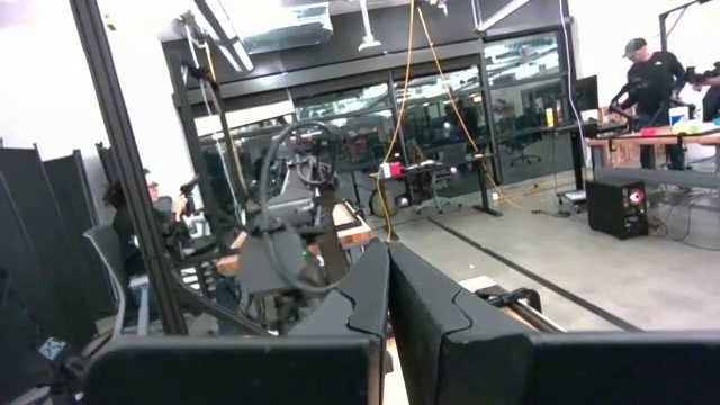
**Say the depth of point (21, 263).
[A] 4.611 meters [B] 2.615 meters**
B

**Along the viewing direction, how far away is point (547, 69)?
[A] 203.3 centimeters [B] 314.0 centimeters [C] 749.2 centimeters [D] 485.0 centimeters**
D

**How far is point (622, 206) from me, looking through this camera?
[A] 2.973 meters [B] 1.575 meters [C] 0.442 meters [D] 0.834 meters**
A

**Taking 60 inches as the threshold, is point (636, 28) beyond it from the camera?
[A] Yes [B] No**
A

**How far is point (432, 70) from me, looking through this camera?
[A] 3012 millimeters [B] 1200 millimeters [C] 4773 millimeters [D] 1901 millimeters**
C

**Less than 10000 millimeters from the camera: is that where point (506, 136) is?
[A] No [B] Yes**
B

